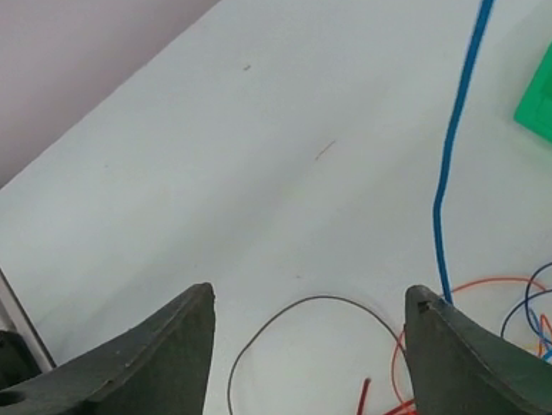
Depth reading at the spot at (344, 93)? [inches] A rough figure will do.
21 in from the camera.
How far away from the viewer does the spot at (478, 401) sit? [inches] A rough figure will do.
That's 3 in.
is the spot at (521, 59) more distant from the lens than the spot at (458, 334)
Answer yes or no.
Yes
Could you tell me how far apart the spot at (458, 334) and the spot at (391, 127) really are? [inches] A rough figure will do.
Somewhere around 17 in.
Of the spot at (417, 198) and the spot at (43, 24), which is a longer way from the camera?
The spot at (43, 24) sits farther back.
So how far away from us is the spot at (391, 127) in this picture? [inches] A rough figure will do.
About 20 in.
